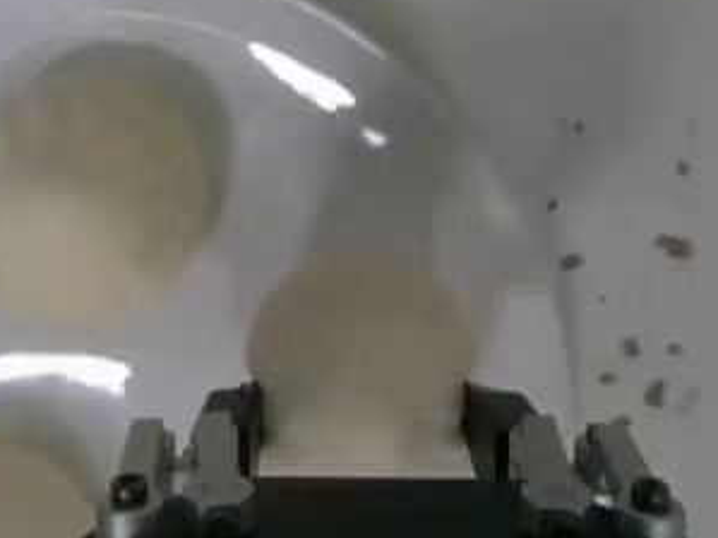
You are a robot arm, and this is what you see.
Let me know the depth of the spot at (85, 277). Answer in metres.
0.250 m
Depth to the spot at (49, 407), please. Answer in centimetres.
26.6 cm
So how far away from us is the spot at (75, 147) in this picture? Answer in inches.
9.6 in
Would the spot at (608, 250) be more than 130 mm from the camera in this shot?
yes
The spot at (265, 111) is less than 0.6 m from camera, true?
yes
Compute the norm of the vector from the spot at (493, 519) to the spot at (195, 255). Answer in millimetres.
147 mm
